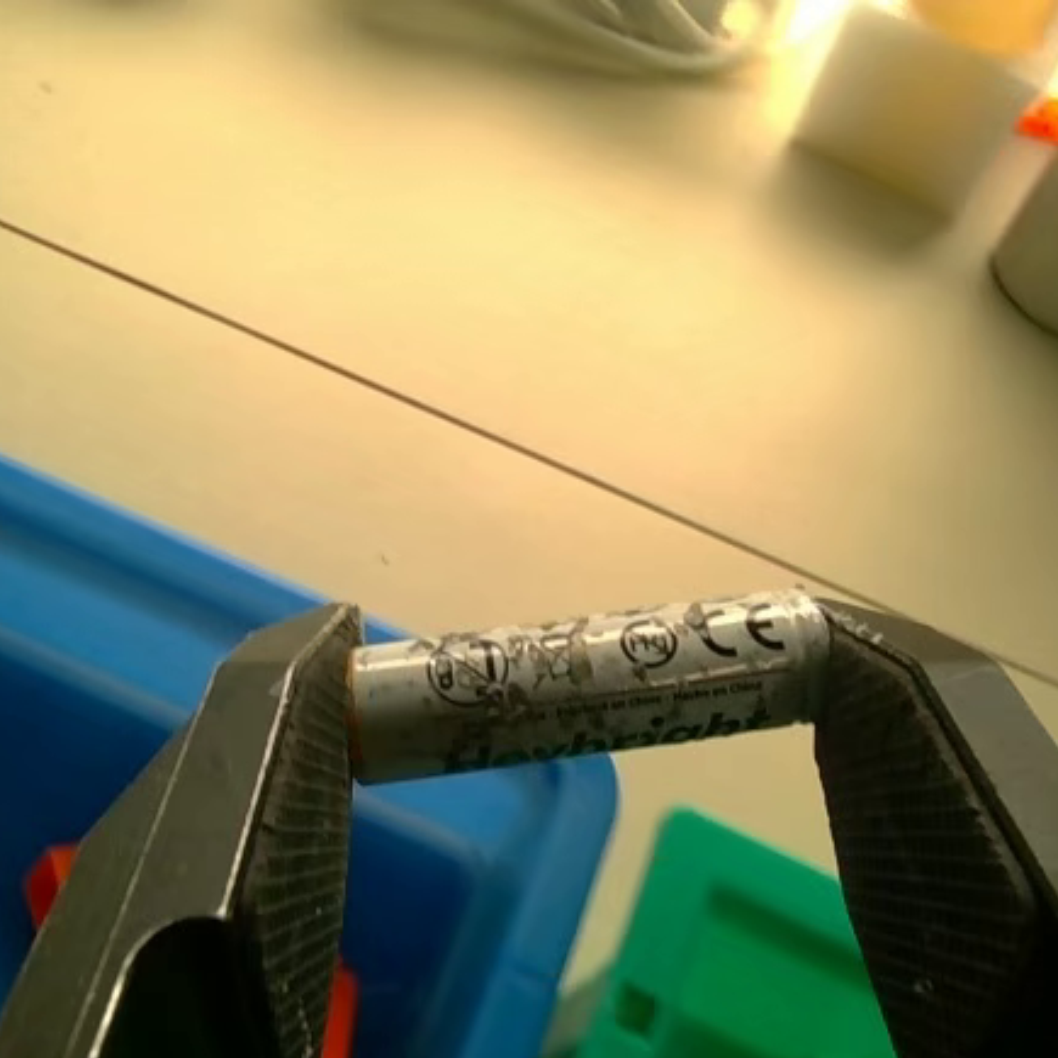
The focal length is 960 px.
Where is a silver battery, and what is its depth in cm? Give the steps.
Location: (670, 674)
Edge pixels: (357, 716), (824, 653)
Span in pixels = √((824 - 357)² + (716 - 653)²) = 471 px
Real span ≈ 4.5 cm
Distance from the camera = focal length · real span / span in pixels = 960 · 4.5 / 471 = 9.2 cm
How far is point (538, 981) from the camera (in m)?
0.14
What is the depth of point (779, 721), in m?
0.10
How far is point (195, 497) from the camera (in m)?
0.25
